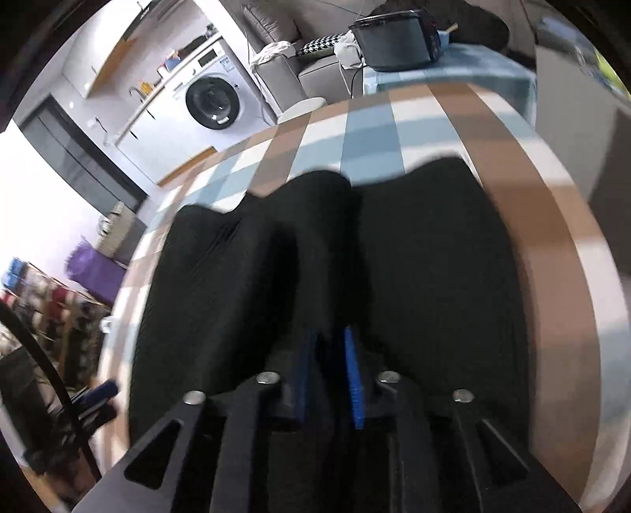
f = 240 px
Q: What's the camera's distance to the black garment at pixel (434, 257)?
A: approximately 5.9in
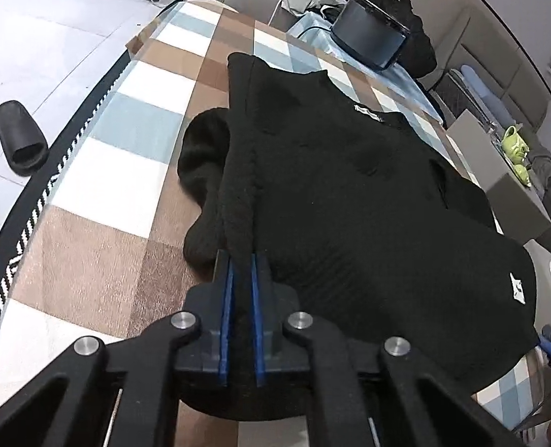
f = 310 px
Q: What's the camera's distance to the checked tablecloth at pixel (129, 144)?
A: approximately 9.7in
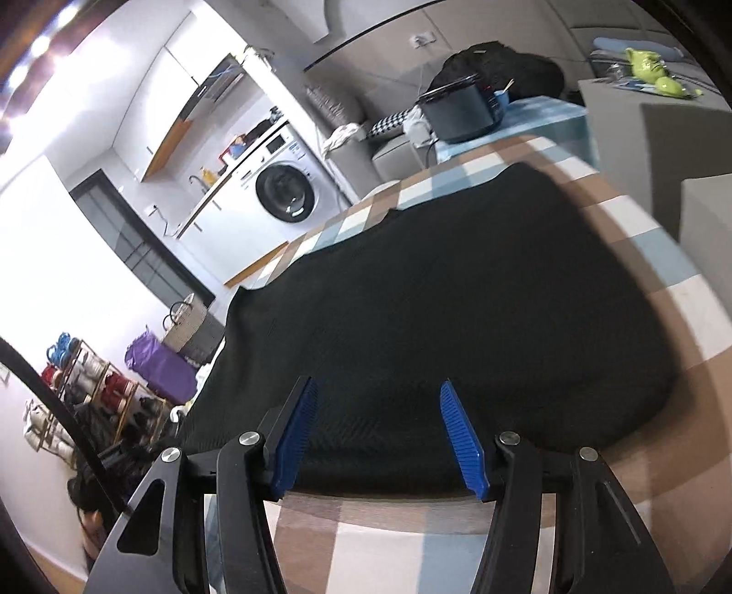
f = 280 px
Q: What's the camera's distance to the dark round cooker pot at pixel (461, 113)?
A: approximately 29.2in
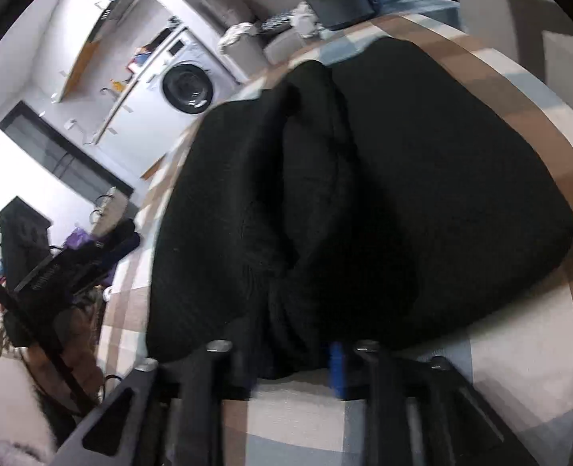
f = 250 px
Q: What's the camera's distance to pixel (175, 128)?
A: approximately 83.3in
